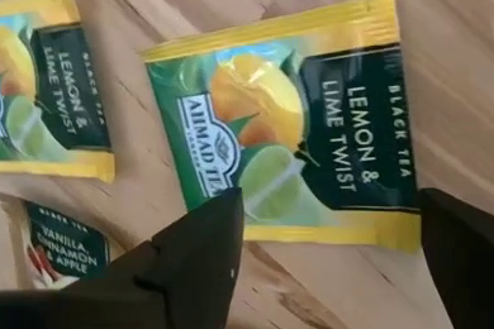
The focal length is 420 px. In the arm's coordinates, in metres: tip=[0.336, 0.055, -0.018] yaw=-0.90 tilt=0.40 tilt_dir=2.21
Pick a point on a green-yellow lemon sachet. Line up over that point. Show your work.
Green-yellow lemon sachet: at (290, 119)
Spot straight below the gripper: (344, 199)
Error right in the picture ~ -0.015 m
Error up in the picture ~ 0.021 m
Picture right, in the arm's axes = (cos(yaw), sin(yaw)) = (cos(-0.90), sin(-0.90)) = (0.622, -0.783)
Picture up, in the arm's axes = (-sin(yaw), cos(yaw)) = (0.783, 0.622)
Move = error right * picture right + error up * picture up = -0.015 * (0.622, -0.783) + 0.021 * (0.783, 0.622) = (0.007, 0.025) m
Target = tip + move = (0.336, 0.055) + (0.007, 0.025) = (0.343, 0.080) m
Length of the move = sqrt(0.007**2 + 0.025**2) = 0.026 m
Already lined up (within 0.02 m)? 0.026 >= 0.02, so no
